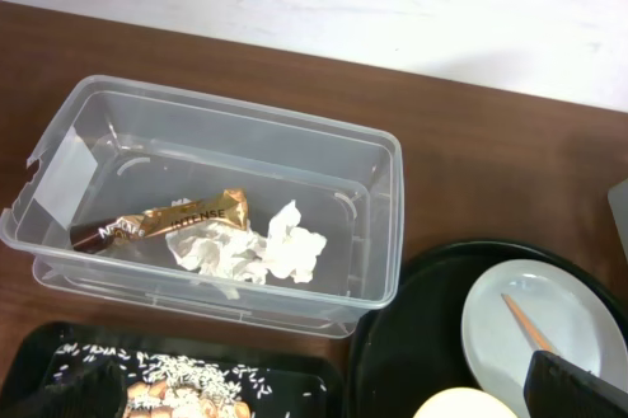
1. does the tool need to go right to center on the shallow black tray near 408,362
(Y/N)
Y.
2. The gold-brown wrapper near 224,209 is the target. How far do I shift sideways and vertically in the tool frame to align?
You'd move 0.102 metres left and 0.088 metres down.
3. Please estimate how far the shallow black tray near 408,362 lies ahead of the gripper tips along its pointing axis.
Still 0.246 metres.
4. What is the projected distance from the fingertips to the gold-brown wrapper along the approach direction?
About 0.301 metres along the axis.
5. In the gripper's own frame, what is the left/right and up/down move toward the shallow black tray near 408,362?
Move 0.081 metres right and 0.233 metres down.
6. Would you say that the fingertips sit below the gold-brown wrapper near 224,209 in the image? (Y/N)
Y.
